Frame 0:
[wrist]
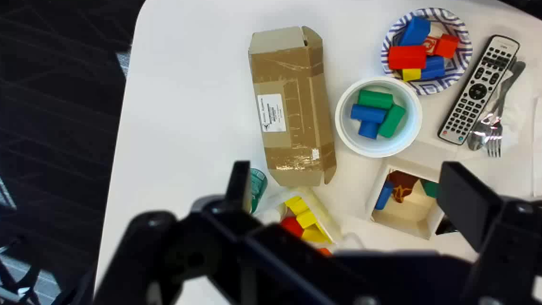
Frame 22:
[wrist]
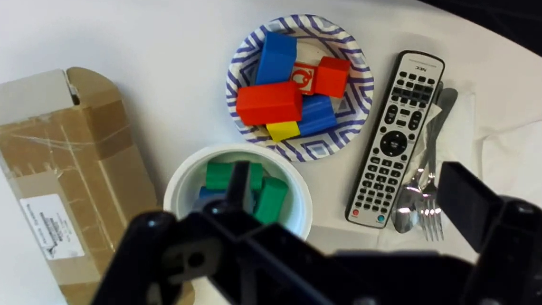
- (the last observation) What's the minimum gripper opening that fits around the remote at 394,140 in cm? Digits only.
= 5.1
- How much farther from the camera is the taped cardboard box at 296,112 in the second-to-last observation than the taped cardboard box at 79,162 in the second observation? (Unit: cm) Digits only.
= 32.3
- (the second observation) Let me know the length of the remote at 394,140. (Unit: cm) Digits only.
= 20.4
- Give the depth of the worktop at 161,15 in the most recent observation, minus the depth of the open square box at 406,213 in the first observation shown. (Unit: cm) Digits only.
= -37.3
